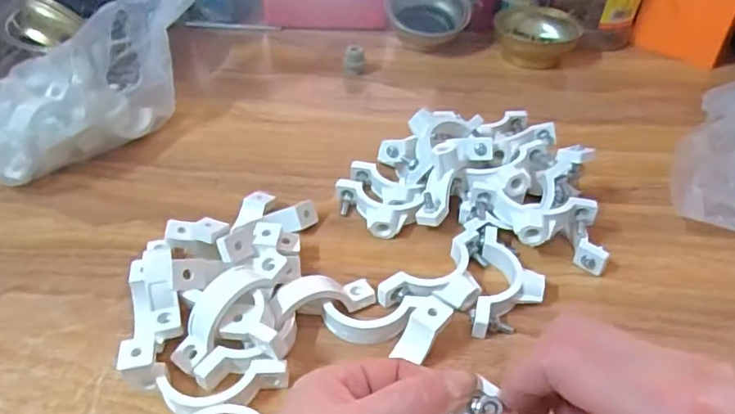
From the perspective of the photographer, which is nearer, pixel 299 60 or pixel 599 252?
pixel 599 252

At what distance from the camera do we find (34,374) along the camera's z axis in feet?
1.087

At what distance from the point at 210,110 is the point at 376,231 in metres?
0.240

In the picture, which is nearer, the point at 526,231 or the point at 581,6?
the point at 526,231

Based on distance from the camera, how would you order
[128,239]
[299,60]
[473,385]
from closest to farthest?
1. [473,385]
2. [128,239]
3. [299,60]

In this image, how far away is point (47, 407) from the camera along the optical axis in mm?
316

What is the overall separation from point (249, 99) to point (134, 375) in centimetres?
33.4

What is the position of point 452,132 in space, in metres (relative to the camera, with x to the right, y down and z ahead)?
(0.071, -0.063, 0.470)

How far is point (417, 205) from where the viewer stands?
0.427m

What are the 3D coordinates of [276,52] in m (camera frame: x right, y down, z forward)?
(-0.107, -0.181, 0.656)

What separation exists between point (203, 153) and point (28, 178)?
0.455 feet

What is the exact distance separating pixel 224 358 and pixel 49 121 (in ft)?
0.866

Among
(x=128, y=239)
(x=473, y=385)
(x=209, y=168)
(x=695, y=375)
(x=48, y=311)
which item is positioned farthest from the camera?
(x=209, y=168)

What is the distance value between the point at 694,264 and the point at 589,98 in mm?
245

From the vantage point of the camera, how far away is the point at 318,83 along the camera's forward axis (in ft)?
1.966

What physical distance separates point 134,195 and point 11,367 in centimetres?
16.3

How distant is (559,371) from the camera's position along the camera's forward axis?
7.33 inches

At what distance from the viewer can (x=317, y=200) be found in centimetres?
45.3

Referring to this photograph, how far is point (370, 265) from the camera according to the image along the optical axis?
1.321ft

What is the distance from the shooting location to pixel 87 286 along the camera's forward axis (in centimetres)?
38.3

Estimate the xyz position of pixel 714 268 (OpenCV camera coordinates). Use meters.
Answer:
(0.251, 0.045, 0.403)

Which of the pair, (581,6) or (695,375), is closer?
(695,375)

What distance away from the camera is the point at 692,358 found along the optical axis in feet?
0.620
